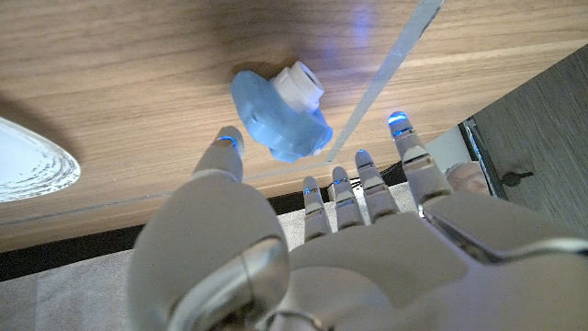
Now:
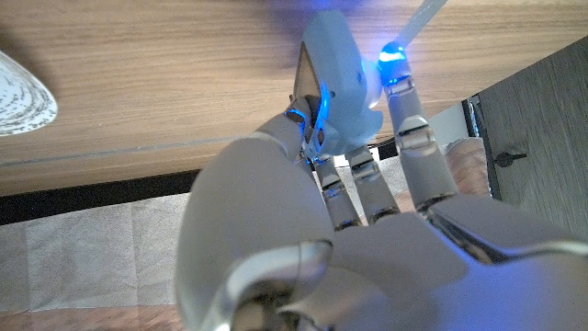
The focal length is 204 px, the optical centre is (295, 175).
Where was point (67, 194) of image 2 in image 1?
[80, 243]
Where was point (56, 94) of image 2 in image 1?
[80, 160]
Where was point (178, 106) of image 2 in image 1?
[183, 159]
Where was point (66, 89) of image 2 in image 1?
[89, 155]
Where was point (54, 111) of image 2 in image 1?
[77, 174]
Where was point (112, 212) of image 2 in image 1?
[121, 259]
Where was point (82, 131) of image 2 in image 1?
[99, 187]
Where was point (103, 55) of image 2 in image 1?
[121, 128]
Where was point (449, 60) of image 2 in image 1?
[420, 102]
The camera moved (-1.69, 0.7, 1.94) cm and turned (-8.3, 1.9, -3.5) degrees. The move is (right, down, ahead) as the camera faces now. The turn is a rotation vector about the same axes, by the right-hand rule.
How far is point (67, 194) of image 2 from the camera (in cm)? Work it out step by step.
Match in image 1: (80, 243)
Lens distortion: small, but non-square pixels can throw off triangulation
Depth by eye: about 53.4 cm
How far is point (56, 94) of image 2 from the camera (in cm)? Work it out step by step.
Match in image 1: (80, 160)
Lens distortion: small, but non-square pixels can throw off triangulation
Depth by eye: about 17.7 cm
